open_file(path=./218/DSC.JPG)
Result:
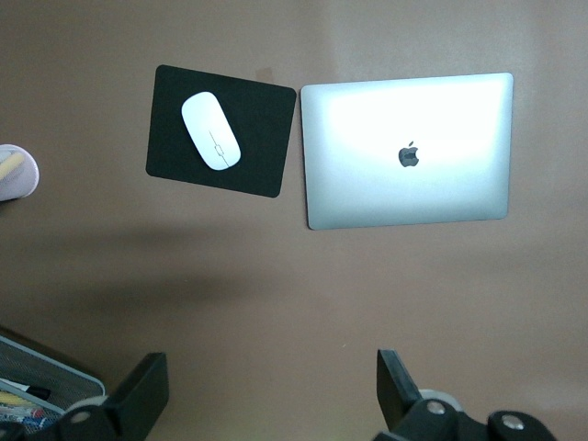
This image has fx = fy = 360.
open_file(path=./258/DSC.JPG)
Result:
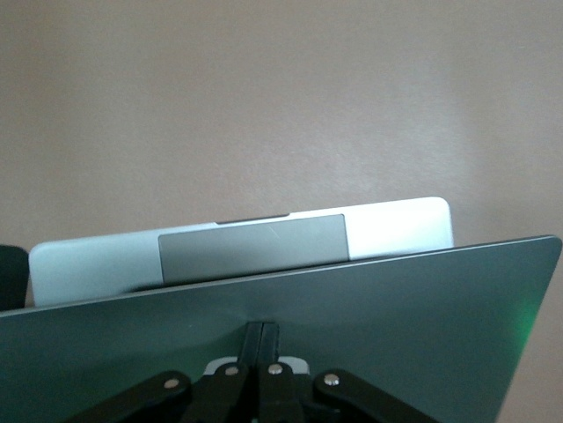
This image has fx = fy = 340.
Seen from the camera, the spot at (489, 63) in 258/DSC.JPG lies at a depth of 11.1in.
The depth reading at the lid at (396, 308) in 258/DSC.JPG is 6.5in.
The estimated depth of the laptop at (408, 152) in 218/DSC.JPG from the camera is 20.6in.
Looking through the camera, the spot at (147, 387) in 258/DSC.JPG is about 4.2in away.
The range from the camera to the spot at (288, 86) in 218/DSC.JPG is 20.2in.
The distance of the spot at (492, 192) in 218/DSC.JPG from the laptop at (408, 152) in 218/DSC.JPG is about 5.7in.
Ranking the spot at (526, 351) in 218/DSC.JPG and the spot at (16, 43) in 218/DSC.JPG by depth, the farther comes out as the spot at (526, 351) in 218/DSC.JPG.
